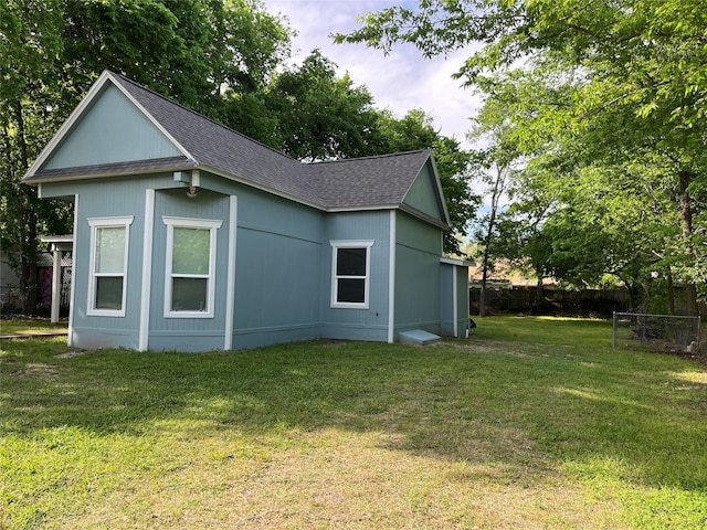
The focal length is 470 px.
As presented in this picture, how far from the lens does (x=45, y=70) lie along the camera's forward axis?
12.7 metres

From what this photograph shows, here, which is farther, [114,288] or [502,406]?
[114,288]

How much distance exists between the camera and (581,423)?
503 centimetres

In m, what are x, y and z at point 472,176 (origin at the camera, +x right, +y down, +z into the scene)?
(7.01, -5.25, 28.05)

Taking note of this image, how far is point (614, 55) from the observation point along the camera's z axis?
7285mm

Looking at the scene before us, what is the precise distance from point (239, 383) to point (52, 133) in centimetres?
1538

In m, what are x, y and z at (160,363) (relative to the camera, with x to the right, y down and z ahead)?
(-3.02, 1.55, 7.44)

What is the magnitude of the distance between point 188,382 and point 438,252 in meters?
10.2

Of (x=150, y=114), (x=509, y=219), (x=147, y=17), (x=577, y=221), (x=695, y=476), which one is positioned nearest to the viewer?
(x=695, y=476)

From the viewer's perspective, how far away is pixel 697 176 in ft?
40.5

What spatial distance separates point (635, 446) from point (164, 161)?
8136mm

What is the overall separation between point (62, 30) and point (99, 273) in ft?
26.9

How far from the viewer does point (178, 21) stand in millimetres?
15445

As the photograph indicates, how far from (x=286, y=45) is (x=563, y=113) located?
2460 cm

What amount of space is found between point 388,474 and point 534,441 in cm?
166

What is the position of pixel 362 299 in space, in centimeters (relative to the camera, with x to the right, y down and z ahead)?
(23, 87, 1182)

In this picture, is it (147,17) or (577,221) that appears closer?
(147,17)

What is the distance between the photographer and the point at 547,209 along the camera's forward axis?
2898 centimetres

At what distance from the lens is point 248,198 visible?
31.7 ft

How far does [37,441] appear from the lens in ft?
13.1

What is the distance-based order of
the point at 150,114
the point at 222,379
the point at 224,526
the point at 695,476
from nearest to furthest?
the point at 224,526 → the point at 695,476 → the point at 222,379 → the point at 150,114

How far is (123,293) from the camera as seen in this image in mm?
8859

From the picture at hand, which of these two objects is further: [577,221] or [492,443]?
[577,221]
